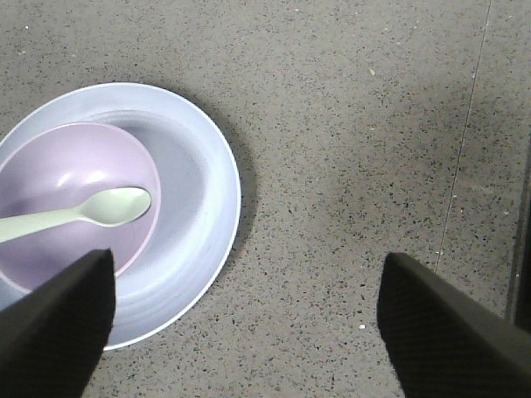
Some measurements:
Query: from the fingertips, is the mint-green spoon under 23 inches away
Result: yes
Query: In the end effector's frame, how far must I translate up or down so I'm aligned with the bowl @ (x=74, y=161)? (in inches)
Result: 2 inches down
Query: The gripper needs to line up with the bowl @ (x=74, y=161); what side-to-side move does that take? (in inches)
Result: 6 inches left
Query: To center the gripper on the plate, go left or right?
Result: left
